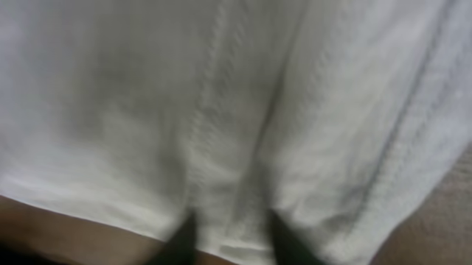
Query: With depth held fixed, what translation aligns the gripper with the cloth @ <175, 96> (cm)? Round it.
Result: Go 2 centimeters to the left and 5 centimeters up.
